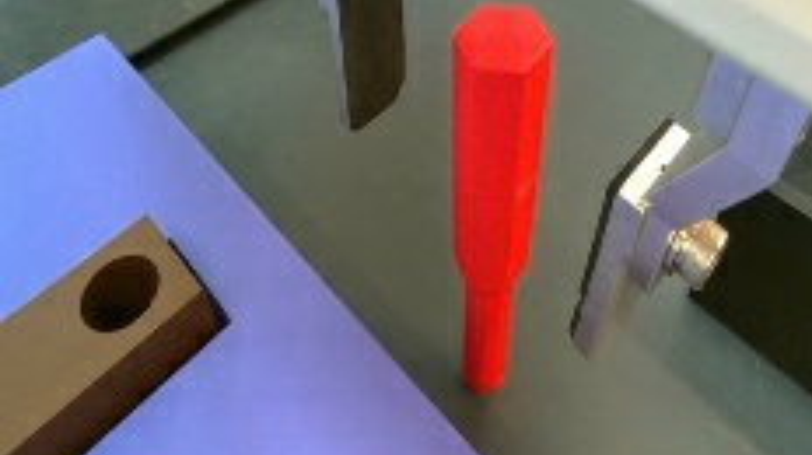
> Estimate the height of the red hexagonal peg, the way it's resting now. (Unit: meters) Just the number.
0.099
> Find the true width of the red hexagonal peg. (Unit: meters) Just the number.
0.020
